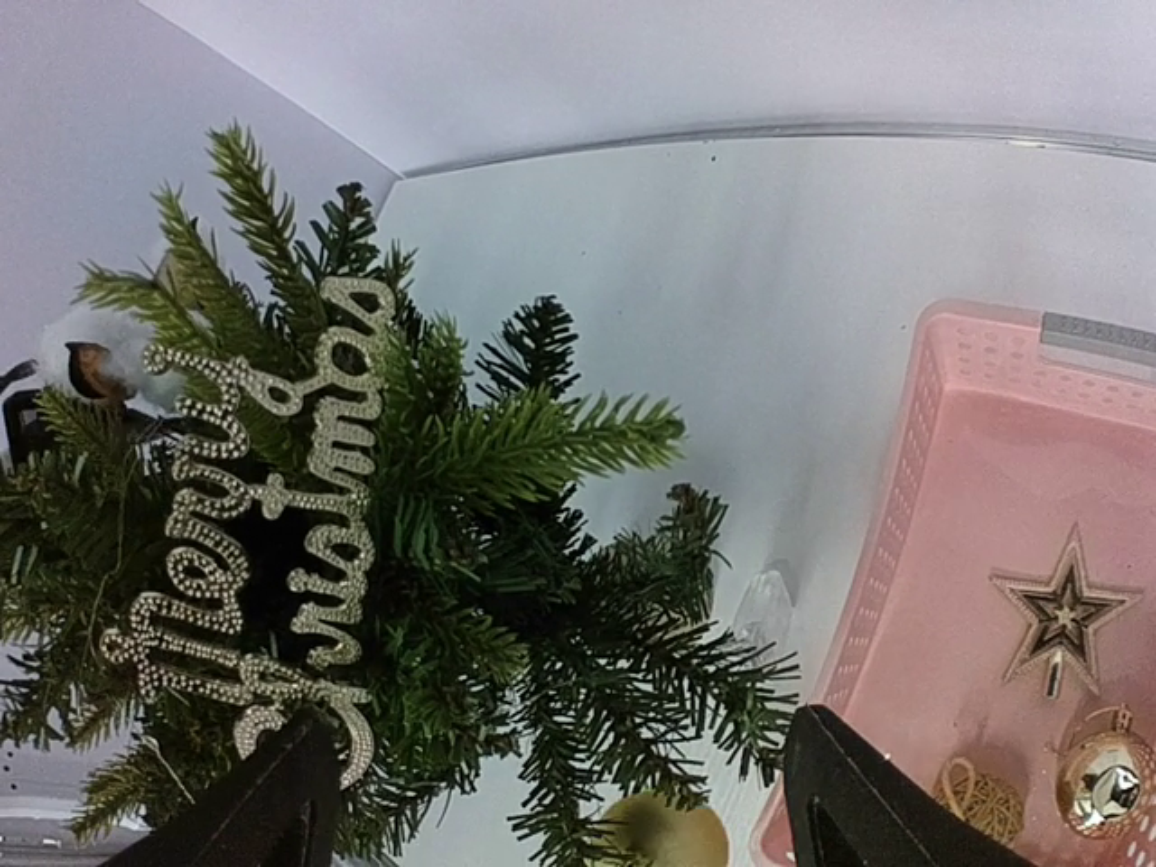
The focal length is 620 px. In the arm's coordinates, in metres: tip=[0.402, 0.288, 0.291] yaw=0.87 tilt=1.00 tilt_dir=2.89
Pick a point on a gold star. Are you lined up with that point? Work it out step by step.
Gold star: at (1066, 613)
Spot straight below the gripper: (836, 687)
Error right in the image ~ 0.133 m
Error up in the image ~ 0.016 m
Image right, in the arm's axes = (cos(yaw), sin(yaw)) = (cos(0.87), sin(0.87)) = (0.645, 0.764)
Image up, in the arm's axes = (-sin(yaw), cos(yaw)) = (-0.764, 0.645)
Move = error right * image right + error up * image up = 0.133 * (0.645, 0.764) + 0.016 * (-0.764, 0.645) = (0.074, 0.112) m
New position = tip + move = (0.402, 0.288) + (0.074, 0.112) = (0.476, 0.400) m
Distance to move = sqrt(0.074**2 + 0.112**2) = 0.134 m
Lined up (within 0.02 m)? 0.134 >= 0.02, so no
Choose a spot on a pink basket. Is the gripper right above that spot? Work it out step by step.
Pink basket: at (1017, 447)
Spot straight below the gripper: (836, 687)
Error right in the image ~ 0.123 m
Error up in the image ~ 0.114 m
Image right, in the arm's axes = (cos(yaw), sin(yaw)) = (cos(0.87), sin(0.87)) = (0.645, 0.764)
Image up, in the arm's axes = (-sin(yaw), cos(yaw)) = (-0.764, 0.645)
Move = error right * image right + error up * image up = 0.123 * (0.645, 0.764) + 0.114 * (-0.764, 0.645) = (-0.008, 0.168) m
New position = tip + move = (0.402, 0.288) + (-0.008, 0.168) = (0.394, 0.456) m
Distance to move = sqrt((-0.008)**2 + 0.168**2) = 0.168 m
Lined up (within 0.02 m)? 0.168 >= 0.02, so no
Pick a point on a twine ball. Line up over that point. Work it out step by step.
Twine ball: at (981, 799)
Spot straight below the gripper: (836, 687)
Error right in the image ~ 0.074 m
Error up in the image ~ -0.069 m
Image right, in the arm's axes = (cos(yaw), sin(yaw)) = (cos(0.87), sin(0.87)) = (0.645, 0.764)
Image up, in the arm's axes = (-sin(yaw), cos(yaw)) = (-0.764, 0.645)
Move = error right * image right + error up * image up = 0.074 * (0.645, 0.764) + (-0.069) * (-0.764, 0.645) = (0.100, 0.012) m
New position = tip + move = (0.402, 0.288) + (0.100, 0.012) = (0.502, 0.300) m
Distance to move = sqrt(0.100**2 + 0.012**2) = 0.101 m
Lined up already (within 0.02 m)? 0.101 >= 0.02, so no
